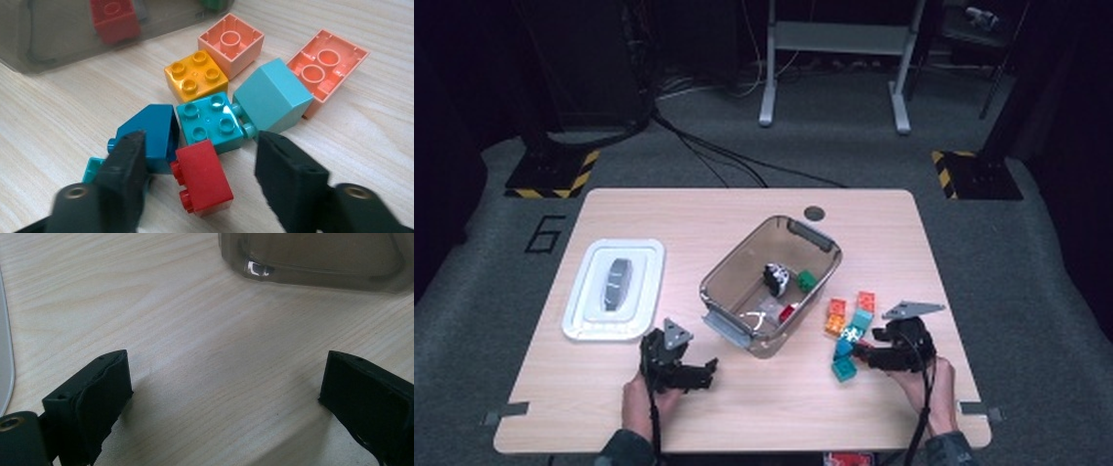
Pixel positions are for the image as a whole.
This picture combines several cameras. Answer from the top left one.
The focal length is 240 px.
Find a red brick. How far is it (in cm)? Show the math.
Location: (113, 19)
Endpoints: (94, 23), (136, 15)
Size in pixels = √((136 - 94)² + (23 - 15)²) = 43 px
Actual size ≈ 3.0 cm
Distance = focal length × actual size / size in pixels = 240 × 3.0 / 43 = 16.7 cm
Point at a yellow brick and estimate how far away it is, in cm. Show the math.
Location: (196, 75)
Endpoints: (171, 90), (219, 67)
Size in pixels = √((219 - 171)² + (90 - 67)²) = 53 px
Actual size ≈ 3.4 cm
Distance = focal length × actual size / size in pixels = 240 × 3.4 / 53 = 15.4 cm
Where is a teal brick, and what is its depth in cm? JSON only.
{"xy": [210, 120], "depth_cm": 13.9}
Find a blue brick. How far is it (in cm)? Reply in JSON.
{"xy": [149, 129], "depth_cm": 12.9}
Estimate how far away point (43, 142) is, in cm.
17.0
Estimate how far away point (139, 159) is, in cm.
8.4
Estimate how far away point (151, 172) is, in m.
0.15
